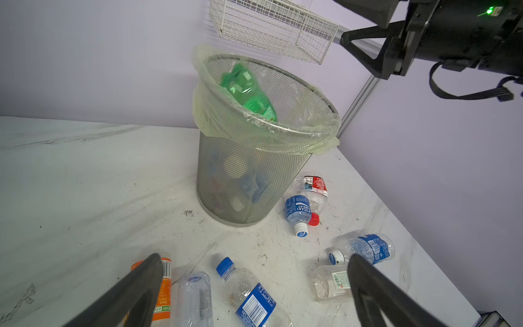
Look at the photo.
What lateral and vertical jog brings the TCP onto the line toward the blue-cap bottle near (248,294)? Roughly is fine. 1 centimetre left and 23 centimetres down.
How big is the sideways gap from the hand to the bin near (240,175), and which way? Roughly is fine. 3 centimetres left.
What's the distance from my viewpoint to the blue-cap bottle near (248,294)? Roughly is fine. About 30 centimetres.
